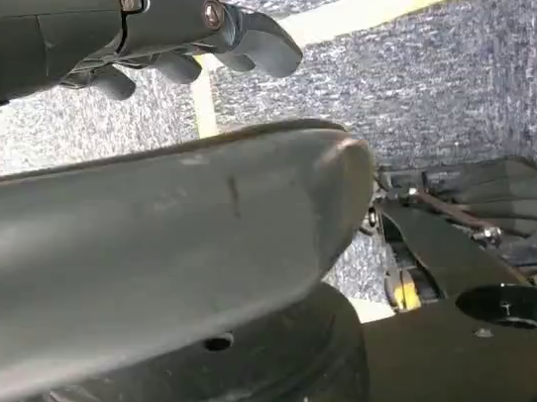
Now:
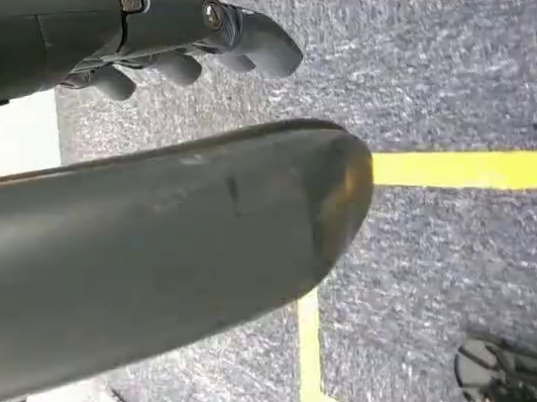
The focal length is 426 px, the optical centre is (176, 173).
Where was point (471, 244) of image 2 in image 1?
[347, 88]
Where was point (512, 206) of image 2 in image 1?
[375, 43]
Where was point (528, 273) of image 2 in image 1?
[393, 100]
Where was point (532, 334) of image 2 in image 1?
[402, 154]
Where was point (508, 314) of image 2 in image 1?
[383, 143]
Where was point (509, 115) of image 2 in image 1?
out of view
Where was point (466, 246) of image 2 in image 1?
[343, 91]
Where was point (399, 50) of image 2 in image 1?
out of view
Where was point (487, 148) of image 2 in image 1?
out of view
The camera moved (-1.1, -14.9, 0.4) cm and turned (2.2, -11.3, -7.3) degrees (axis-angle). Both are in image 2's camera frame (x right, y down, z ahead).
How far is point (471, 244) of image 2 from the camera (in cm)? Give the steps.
Match in image 1: (347, 88)
Lens distortion: small
Corrected for the turn = (347, 88) rotated by (-2.2, 11.3, 7.3) degrees = (463, 127)
Parallax in y = 127 - 244 = -117 px
Pixels from centre = 127 - 173 = -46 px
Depth = (focal length * move down - pixels from centre * move ahead) / parallax = (426 * (-14.9) - (-46) * 0.4) / (-117) = (-6347.4 - (-18.4)) / (-117) = -6329 / (-117) = 54.1 cm
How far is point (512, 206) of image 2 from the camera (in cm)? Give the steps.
Match in image 1: (375, 43)
Lens distortion: small
Corrected for the turn = (375, 43) rotated by (-2.2, 11.3, 7.3) degrees = (503, 80)
Parallax in y = 80 - 206 = -126 px
Pixels from centre = 80 - 173 = -93 px
Depth = (focal length * move down - pixels from centre * move ahead) / parallax = (426 * (-14.9) - (-93) * 0.4) / (-126) = (-6347.4 - (-37.2)) / (-126) = -6310.2 / (-126) = 50.1 cm
